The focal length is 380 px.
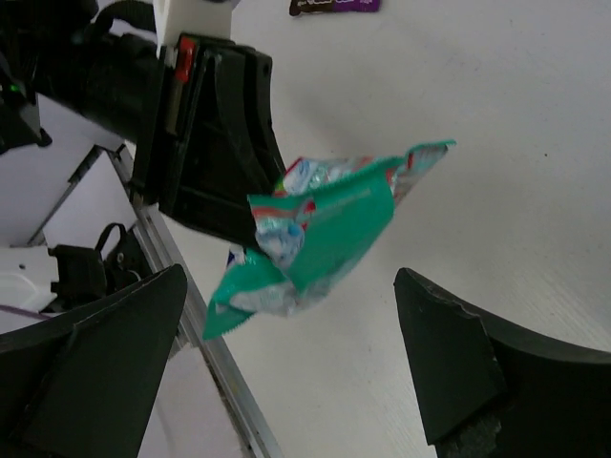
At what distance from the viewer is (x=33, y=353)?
2.65 inches

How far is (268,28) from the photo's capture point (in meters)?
0.566

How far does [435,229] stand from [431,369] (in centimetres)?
29.8

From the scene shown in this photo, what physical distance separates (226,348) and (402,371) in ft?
0.749

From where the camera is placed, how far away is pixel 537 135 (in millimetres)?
360

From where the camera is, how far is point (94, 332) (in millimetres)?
86

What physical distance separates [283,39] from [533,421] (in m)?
0.585

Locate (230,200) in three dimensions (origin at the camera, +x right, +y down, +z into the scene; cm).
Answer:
(-4.4, -2.0, 21.8)

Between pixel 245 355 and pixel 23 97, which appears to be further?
pixel 245 355

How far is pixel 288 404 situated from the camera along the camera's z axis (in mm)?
425

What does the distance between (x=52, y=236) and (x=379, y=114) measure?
0.672 metres

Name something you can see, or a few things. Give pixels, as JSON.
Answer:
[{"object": "dark purple packet", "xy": [334, 6]}]

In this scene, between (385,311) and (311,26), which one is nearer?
(385,311)

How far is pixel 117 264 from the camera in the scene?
606 mm

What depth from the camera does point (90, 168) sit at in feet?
2.368

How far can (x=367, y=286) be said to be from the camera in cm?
41.0

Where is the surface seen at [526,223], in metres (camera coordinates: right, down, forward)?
(0.208, -0.010, 0.349)
